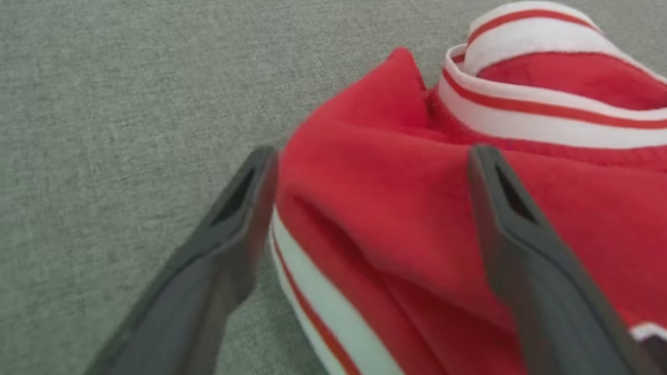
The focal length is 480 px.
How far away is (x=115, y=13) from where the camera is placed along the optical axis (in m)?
0.174

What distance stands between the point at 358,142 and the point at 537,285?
0.185ft

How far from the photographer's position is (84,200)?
0.135 m

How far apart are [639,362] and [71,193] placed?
134 millimetres

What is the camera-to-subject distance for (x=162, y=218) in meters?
0.138

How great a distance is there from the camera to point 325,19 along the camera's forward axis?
7.93 inches

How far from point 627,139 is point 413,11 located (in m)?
0.131

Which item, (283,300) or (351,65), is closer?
(283,300)

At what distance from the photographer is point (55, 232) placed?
12.9cm

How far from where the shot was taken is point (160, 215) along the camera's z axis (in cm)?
13.8

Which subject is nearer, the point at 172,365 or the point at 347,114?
the point at 172,365

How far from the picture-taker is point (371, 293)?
0.360 ft

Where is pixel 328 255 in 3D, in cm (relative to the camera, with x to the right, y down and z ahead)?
(-0.1, 1.5, 11.3)

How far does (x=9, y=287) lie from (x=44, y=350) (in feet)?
0.058

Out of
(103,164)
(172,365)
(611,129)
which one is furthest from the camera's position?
(103,164)

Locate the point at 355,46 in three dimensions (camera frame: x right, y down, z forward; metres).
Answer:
(0.009, -0.059, 0.196)

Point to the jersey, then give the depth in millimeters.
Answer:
(621,196), 104 millimeters

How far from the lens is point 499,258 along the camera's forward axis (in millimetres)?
82
